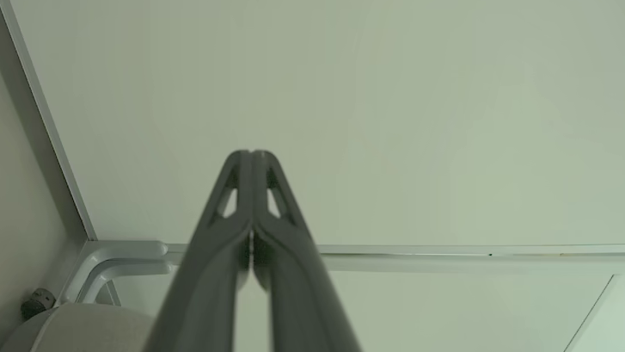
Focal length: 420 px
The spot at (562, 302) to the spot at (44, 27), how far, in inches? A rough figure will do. Around 47 inches.
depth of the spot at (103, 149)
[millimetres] 752 millimetres, roughly.
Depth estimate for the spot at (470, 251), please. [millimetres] Roughly 966 millimetres from the viewpoint.
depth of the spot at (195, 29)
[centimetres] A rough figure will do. Close to 62 centimetres.
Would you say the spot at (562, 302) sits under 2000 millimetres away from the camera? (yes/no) Yes
